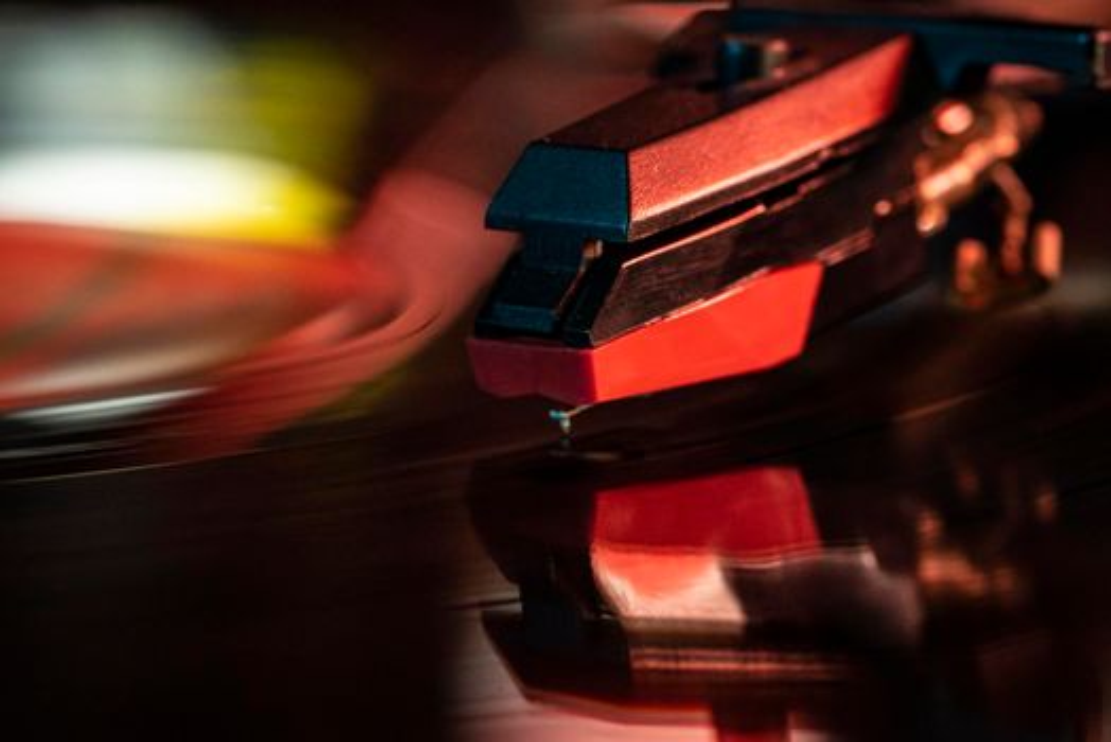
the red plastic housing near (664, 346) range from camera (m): 0.19
